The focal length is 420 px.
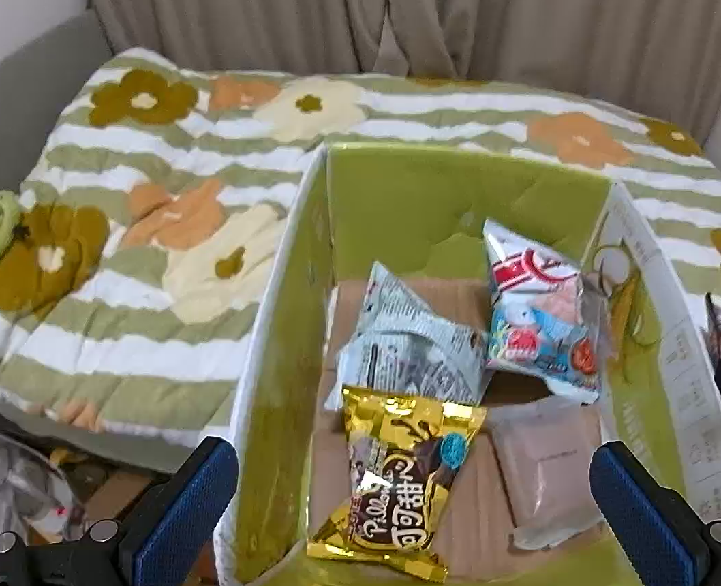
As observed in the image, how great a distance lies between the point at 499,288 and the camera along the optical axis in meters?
0.298

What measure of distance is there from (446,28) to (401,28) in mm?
137

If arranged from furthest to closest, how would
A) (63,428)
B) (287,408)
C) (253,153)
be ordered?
(253,153) → (63,428) → (287,408)

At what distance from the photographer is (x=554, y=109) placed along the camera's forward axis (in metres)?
1.075

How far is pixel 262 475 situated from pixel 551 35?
1405 millimetres

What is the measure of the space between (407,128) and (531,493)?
946 mm

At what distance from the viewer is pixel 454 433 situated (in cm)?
24.6

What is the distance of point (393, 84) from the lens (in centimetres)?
115.1

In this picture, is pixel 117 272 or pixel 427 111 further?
pixel 427 111

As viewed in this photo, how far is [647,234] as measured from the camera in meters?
0.265

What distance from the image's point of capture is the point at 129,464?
664 mm

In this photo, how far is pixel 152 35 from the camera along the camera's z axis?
109.0 centimetres

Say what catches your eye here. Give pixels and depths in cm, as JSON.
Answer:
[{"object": "green-lined cardboard box", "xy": [287, 288], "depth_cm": 23.9}, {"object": "grey-blue packet", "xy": [408, 342], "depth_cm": 27.0}, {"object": "floor", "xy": [75, 485], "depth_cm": 78.8}, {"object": "gold chocolate packet", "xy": [401, 485], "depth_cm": 22.9}]

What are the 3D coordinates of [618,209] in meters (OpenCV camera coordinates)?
(0.217, -0.077, 0.306)

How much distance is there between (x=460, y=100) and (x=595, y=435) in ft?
3.492

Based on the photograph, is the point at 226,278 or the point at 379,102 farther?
the point at 379,102

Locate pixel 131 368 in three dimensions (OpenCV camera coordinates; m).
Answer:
(-0.357, 0.107, 0.573)

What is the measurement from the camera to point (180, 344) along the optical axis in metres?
0.603
